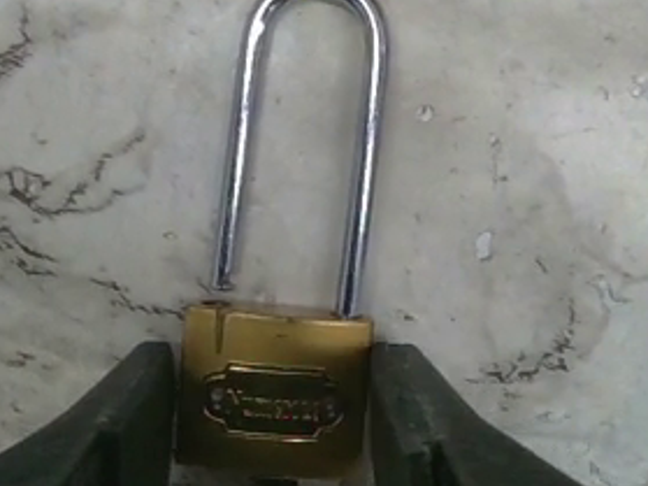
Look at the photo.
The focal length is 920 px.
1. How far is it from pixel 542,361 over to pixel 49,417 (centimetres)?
8.3 centimetres.
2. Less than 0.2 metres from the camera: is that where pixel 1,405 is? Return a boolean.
True
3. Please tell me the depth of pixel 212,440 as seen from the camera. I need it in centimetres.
14.4 centimetres.
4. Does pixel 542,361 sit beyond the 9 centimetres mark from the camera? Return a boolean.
True
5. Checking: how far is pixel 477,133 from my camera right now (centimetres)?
15.0 centimetres.
